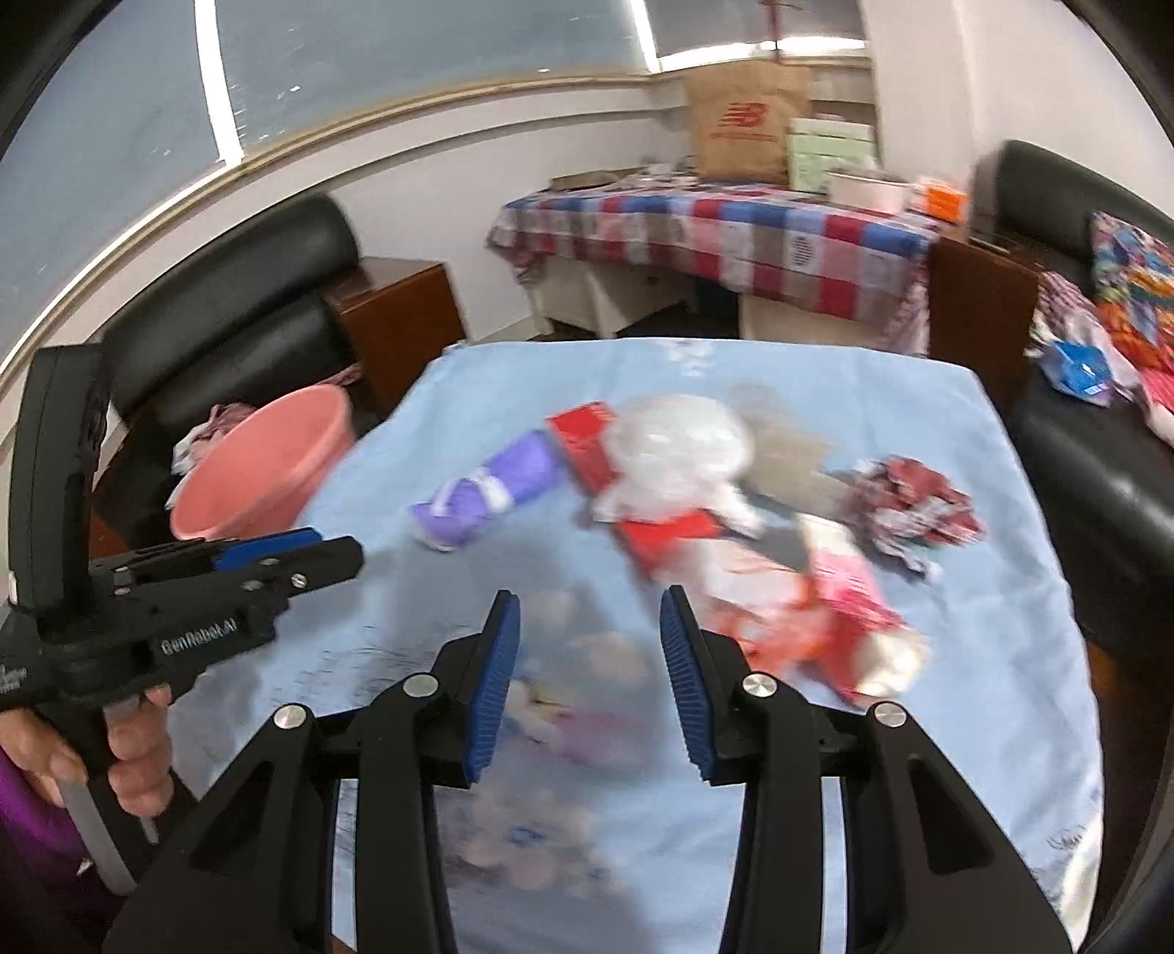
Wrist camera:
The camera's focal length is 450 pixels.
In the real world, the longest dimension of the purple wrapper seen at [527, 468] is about one hundred two millimetres.
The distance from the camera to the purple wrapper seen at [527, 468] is two hundred seventy-eight millimetres.
